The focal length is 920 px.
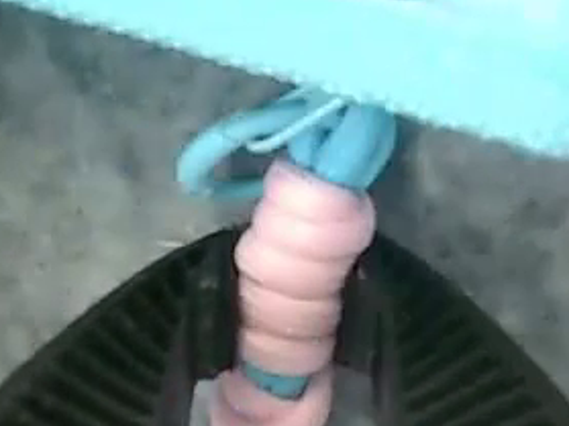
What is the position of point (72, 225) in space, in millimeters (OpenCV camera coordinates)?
(-28, 2, 126)

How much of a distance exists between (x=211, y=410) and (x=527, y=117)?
5.5 centimetres

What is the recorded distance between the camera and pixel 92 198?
124 millimetres

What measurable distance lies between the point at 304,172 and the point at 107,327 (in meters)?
0.03

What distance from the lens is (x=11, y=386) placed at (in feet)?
0.32

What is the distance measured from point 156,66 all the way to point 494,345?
0.06 m

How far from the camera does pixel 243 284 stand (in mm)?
115

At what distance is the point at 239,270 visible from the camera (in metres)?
0.12

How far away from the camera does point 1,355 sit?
130 mm

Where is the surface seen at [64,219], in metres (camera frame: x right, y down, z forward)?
(-0.029, 0.001, 0.125)

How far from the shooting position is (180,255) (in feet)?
0.38

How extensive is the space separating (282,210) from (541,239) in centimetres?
3.7

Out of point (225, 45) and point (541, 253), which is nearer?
point (225, 45)

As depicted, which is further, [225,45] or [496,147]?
[496,147]

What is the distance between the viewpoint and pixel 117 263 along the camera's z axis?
12.6 cm

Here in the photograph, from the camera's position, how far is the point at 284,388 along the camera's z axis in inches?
4.55

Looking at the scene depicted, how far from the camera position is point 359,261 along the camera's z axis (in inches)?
4.52

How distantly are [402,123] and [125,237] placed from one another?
4.0 centimetres

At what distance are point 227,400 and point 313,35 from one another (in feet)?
0.16

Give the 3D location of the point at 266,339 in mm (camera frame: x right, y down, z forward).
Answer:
(-2, 15, 114)
